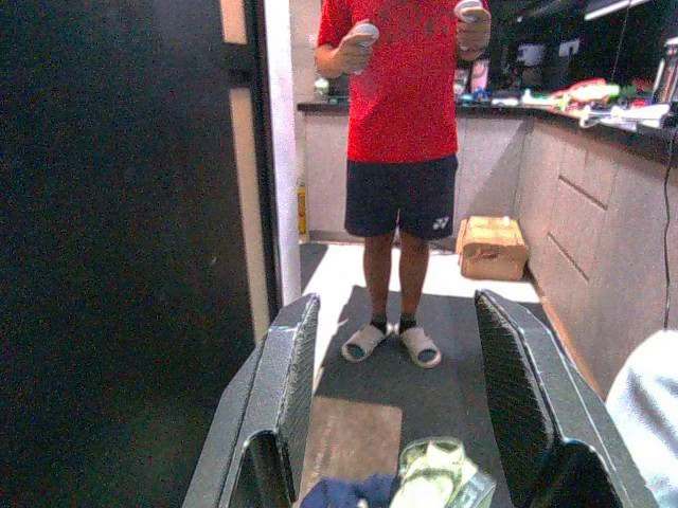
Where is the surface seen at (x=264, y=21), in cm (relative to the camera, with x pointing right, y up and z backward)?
(-17.7, 51.3, -95.3)

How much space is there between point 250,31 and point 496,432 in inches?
41.05

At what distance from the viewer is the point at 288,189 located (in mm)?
1209

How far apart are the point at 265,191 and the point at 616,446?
3.490ft

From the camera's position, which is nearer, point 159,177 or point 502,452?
point 502,452

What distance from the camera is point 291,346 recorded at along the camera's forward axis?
8.2 centimetres

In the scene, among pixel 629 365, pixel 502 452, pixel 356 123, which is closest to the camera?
pixel 502 452

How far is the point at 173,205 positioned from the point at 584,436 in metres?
0.255

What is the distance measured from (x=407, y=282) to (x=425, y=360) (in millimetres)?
278

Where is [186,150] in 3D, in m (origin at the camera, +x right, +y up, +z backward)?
(-0.102, 0.066, -0.279)

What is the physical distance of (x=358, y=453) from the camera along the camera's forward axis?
1162 millimetres

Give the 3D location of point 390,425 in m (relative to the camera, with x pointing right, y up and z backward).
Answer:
(0.133, -0.501, -1.248)

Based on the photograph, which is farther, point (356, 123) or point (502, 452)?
point (356, 123)

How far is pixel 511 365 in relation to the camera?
0.083 m

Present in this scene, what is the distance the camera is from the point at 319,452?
1.158 metres

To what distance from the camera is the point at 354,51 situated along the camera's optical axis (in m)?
1.108

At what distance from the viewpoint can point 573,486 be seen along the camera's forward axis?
66 mm

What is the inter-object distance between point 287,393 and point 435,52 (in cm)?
124.5

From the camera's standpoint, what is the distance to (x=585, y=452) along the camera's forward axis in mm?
63

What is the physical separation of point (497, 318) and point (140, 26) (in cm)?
23.2

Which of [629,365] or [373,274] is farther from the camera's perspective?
[373,274]

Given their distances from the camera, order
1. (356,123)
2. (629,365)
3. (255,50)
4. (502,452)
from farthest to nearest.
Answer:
(356,123), (255,50), (629,365), (502,452)

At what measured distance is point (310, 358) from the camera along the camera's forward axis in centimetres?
9.3
